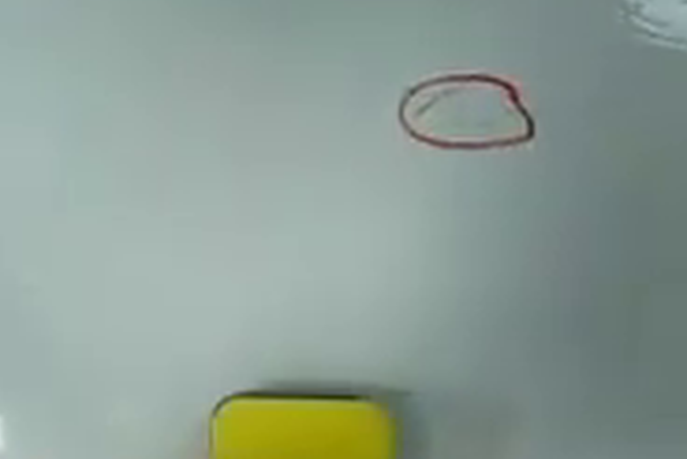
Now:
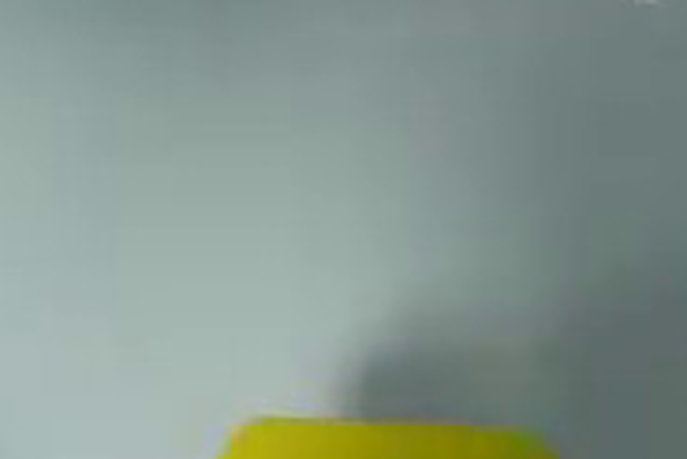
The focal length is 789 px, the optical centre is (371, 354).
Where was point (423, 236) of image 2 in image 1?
[42, 177]
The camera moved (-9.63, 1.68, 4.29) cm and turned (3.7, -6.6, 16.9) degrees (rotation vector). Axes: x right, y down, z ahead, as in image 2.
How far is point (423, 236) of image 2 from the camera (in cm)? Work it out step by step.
Same point in image 1: (42, 177)
Lens distortion: too large to triangulate
Estimated depth ≈ 19.1 cm
